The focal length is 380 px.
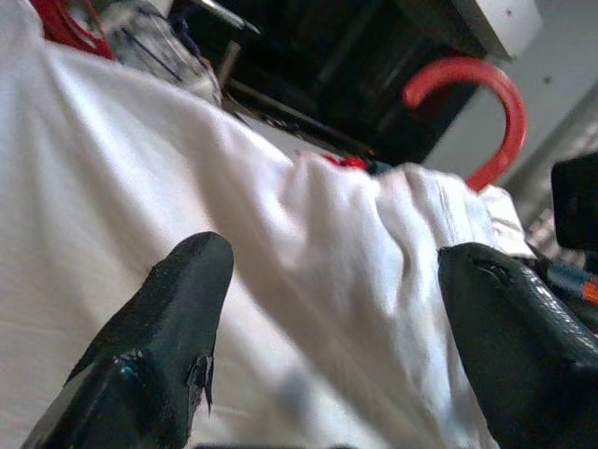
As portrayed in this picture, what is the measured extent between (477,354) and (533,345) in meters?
0.02

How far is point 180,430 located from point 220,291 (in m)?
0.03

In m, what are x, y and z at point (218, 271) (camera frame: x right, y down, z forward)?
(-0.021, 0.012, 0.093)

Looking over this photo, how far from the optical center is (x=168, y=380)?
6.3 centimetres

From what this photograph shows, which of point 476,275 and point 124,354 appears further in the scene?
point 476,275

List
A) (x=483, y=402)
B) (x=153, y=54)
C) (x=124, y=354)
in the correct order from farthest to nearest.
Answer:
(x=153, y=54) → (x=483, y=402) → (x=124, y=354)

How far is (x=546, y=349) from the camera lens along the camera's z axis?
64 mm

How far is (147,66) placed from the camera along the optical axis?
852mm

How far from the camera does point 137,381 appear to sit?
0.06 metres

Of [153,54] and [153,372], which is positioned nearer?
[153,372]

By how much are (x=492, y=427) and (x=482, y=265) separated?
33mm

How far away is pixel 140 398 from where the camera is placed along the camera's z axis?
59 mm

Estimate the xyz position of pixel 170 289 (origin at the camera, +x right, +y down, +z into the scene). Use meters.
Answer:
(-0.025, 0.012, 0.071)

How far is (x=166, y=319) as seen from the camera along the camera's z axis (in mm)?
64

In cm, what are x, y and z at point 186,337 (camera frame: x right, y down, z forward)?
(-2.1, 2.1, 6.9)

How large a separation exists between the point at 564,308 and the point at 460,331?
25 millimetres

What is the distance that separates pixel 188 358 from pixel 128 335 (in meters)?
0.01

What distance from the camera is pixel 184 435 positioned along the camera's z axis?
7.0 cm

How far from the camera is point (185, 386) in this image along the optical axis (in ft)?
0.23

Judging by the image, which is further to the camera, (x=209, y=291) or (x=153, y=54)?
(x=153, y=54)

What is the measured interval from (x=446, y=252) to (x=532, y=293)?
0.102 feet

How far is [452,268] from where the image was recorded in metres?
0.10

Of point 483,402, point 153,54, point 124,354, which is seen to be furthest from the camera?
point 153,54
